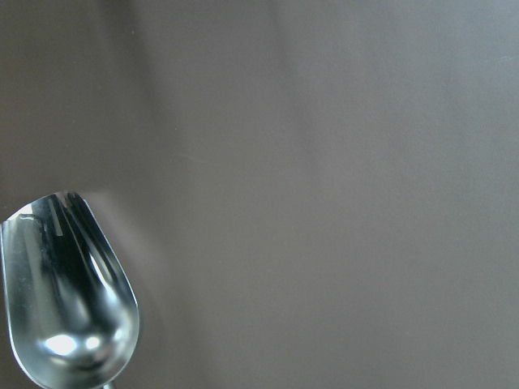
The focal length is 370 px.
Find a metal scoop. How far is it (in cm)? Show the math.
Pixel: (70, 303)
Opposite edges: (6, 299), (129, 284)
Size in the image = sqrt((129 - 6)^2 + (299 - 284)^2) = 124 px
Physical size ≈ 8.6 cm
Distance = focal length * physical size / size in the image = 370 * 8.6 / 124 = 25.7 cm
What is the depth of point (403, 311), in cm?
30.9
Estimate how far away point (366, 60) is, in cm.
28.6
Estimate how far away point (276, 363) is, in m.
0.310
